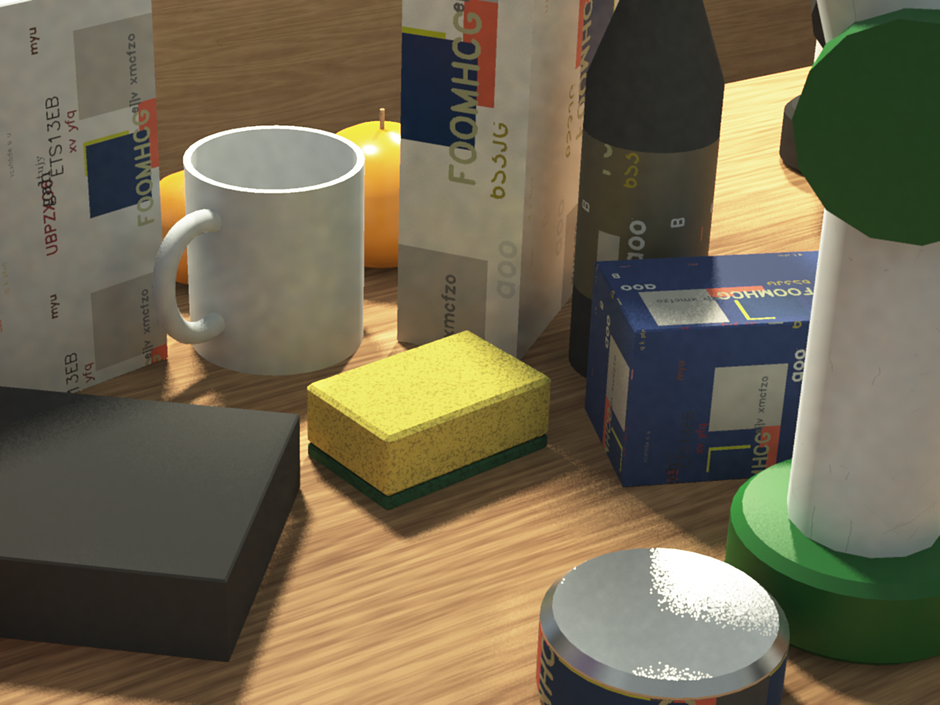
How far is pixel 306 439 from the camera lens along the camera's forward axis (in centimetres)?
80.7

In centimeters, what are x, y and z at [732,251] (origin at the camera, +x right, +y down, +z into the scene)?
(13.8, -5.3, 99.6)

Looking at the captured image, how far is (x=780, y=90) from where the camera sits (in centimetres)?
122.4

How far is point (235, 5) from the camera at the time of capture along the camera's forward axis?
1326 millimetres

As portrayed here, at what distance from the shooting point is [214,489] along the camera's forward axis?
703mm

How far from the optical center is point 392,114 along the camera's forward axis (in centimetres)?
144.0

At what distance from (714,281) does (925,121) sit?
8.24 inches

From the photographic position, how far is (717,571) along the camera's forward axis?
0.665m

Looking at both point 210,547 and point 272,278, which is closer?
point 210,547

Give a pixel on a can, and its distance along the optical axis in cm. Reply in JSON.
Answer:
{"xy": [659, 634], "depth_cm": 63.1}

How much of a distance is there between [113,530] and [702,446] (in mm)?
246

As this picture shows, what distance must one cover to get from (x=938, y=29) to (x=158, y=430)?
0.337 m

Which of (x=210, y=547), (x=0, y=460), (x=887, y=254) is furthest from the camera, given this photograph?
(x=0, y=460)

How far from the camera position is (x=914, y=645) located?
2.201 ft

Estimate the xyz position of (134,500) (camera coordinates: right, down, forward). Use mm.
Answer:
(-123, 54, 694)

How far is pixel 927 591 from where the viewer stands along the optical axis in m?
0.663

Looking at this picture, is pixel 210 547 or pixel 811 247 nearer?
pixel 210 547
